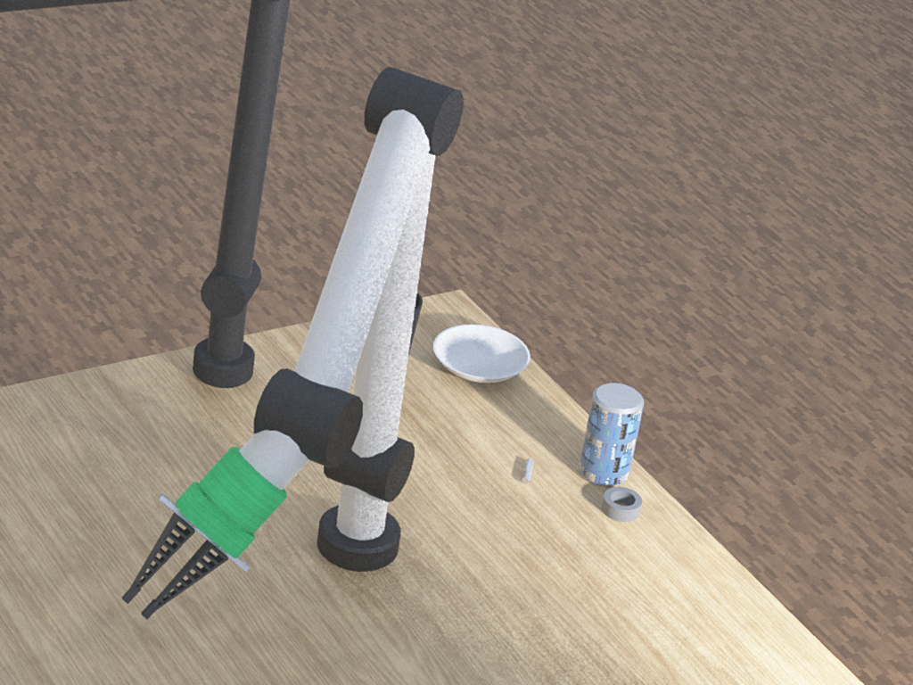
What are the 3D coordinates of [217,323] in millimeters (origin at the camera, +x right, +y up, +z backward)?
(-311, 25, -3275)

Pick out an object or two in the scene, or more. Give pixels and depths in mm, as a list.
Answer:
- bowl (481, 352): 3456 mm

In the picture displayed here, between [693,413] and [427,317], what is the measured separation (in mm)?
1605

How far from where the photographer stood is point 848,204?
584.6cm

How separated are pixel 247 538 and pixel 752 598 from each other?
833 millimetres

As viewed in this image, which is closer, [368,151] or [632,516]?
[632,516]

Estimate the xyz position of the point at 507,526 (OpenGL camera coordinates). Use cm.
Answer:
(6.4, -23.0, -313.8)

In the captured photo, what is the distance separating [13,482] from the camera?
10.116 feet

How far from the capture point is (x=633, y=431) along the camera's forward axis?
319.6 cm

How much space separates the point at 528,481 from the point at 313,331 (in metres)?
0.747

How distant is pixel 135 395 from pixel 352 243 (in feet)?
2.519

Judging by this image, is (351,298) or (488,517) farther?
(488,517)

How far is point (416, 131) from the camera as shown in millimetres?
2680

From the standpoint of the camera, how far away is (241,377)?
130.22 inches

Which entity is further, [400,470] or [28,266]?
[28,266]

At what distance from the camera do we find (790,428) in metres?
5.030

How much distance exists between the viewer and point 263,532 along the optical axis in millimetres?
3063

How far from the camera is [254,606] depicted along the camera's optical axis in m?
2.945
